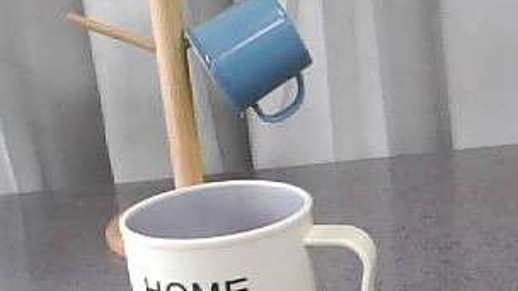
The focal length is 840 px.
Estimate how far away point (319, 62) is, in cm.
76.1
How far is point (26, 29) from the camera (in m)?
0.765
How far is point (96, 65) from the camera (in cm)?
76.7
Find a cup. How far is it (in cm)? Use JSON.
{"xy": [249, 46], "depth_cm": 58.4}
